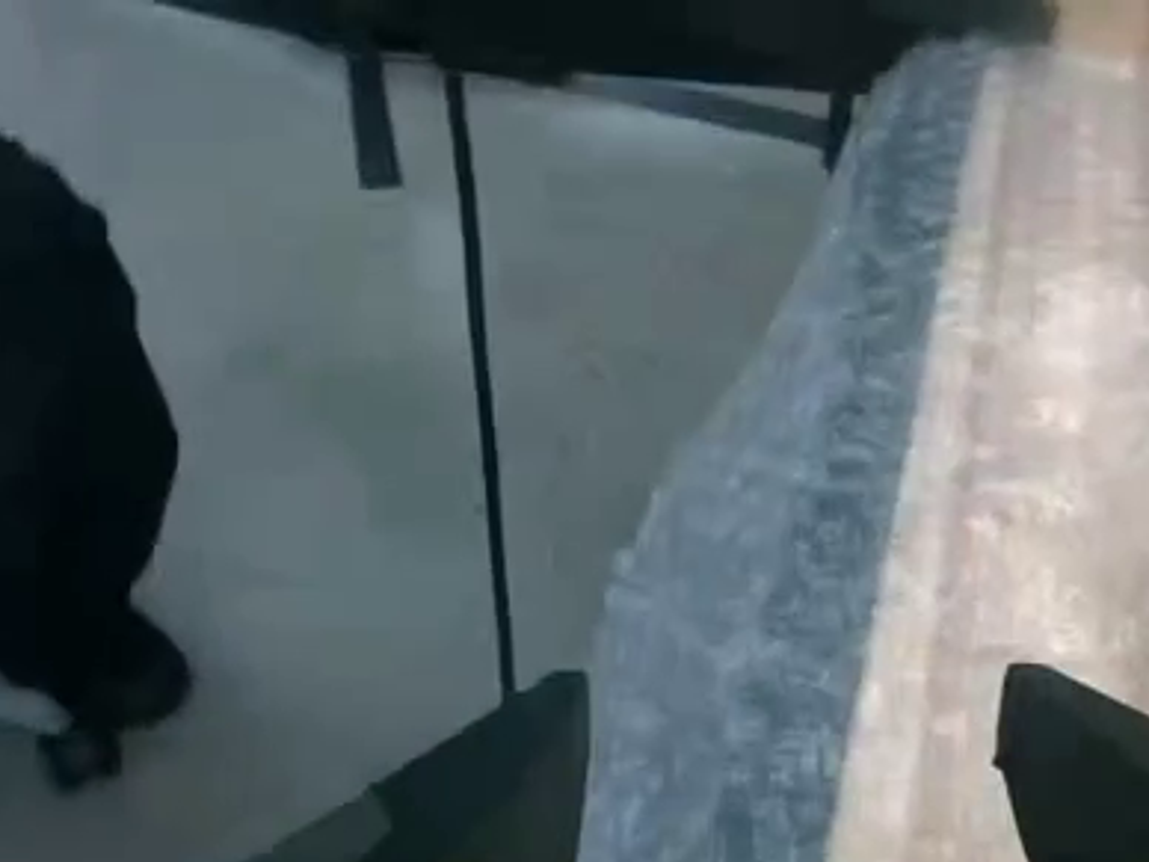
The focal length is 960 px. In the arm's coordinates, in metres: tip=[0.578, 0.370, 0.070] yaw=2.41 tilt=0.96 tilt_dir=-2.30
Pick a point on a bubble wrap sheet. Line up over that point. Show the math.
Bubble wrap sheet: at (1085, 445)
Going straight down, the gripper lands at: (768, 859)
Error right in the picture ≈ 0.072 m
Error up in the picture ≈ 0.089 m
Picture right, in the arm's axes = (cos(yaw), sin(yaw)) = (cos(2.41), sin(2.41)) = (-0.744, 0.668)
Picture up, in the arm's axes = (-sin(yaw), cos(yaw)) = (-0.668, -0.744)
Move = error right × picture right + error up × picture up = 0.072 × (-0.744, 0.668) + 0.089 × (-0.668, -0.744) = (-0.113, -0.018) m
New position = tip + move = (0.578, 0.370) + (-0.113, -0.018) = (0.465, 0.352) m
Distance to move = √((-0.113)² + (-0.018)²) = 0.114 m
Lined up before the move (within 0.02 m)? 0.114 ≥ 0.02, so no
